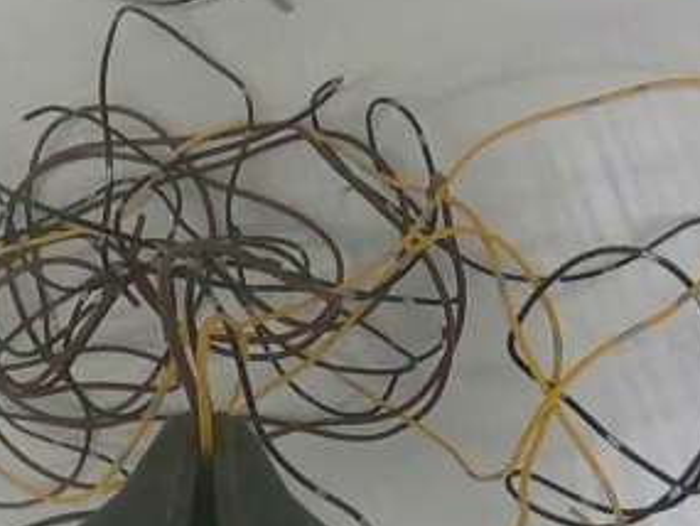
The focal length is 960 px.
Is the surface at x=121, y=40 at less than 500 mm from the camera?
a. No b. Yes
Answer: b. Yes
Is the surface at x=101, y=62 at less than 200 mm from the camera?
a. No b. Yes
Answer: a. No
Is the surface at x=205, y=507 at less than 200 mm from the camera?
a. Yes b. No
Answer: a. Yes
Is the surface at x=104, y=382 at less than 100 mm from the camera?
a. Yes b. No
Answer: b. No
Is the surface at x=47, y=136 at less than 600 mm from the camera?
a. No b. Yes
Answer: b. Yes
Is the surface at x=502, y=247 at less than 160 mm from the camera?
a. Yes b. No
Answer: b. No
